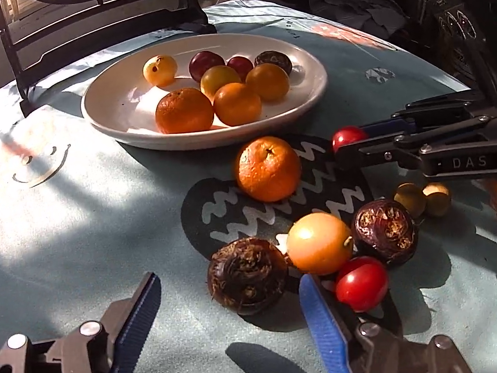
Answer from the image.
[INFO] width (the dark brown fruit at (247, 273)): 42 millimetres.
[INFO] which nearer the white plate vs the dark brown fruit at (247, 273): The dark brown fruit.
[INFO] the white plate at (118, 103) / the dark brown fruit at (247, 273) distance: 239 millimetres.
